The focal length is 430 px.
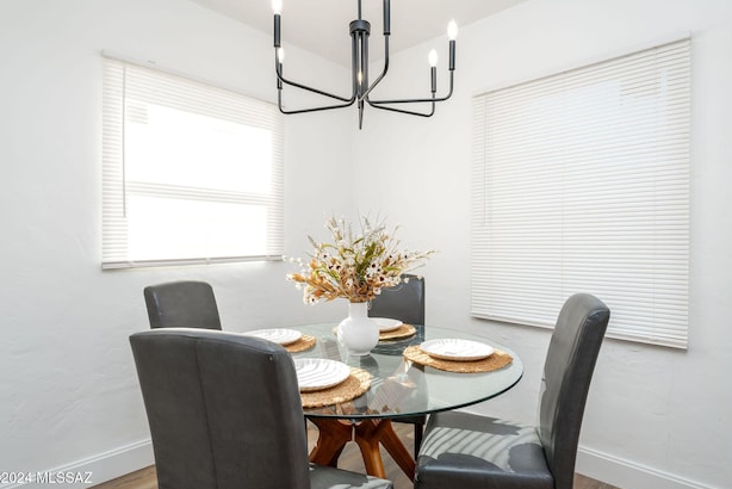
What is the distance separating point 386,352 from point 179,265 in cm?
140

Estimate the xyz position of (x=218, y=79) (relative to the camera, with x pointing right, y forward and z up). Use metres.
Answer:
(-0.92, 2.73, 1.03)

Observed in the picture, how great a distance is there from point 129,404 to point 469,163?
2.48 m

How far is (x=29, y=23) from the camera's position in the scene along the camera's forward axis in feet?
6.65

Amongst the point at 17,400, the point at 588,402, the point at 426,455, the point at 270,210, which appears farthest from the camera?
the point at 270,210

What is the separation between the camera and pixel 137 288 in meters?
2.39

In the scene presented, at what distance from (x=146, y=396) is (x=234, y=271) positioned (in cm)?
172

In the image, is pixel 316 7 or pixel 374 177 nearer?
pixel 316 7

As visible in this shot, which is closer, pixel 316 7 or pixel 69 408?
pixel 69 408

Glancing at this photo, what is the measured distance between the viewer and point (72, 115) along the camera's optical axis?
7.07ft

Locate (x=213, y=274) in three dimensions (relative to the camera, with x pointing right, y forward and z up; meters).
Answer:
(-0.95, 2.71, -0.19)

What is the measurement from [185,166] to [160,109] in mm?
338

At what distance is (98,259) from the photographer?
7.35 ft

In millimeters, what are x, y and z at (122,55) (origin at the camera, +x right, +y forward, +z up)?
(-1279, 2293, 991)

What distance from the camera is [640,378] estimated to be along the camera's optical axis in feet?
7.17

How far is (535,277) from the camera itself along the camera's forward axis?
2.57m

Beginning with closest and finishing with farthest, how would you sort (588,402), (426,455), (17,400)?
(426,455), (17,400), (588,402)

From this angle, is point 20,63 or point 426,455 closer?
point 426,455

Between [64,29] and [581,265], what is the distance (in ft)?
9.54

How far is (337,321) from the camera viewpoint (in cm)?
353

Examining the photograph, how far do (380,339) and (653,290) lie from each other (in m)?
1.37

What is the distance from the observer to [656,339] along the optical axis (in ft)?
6.94

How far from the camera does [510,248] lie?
8.77ft
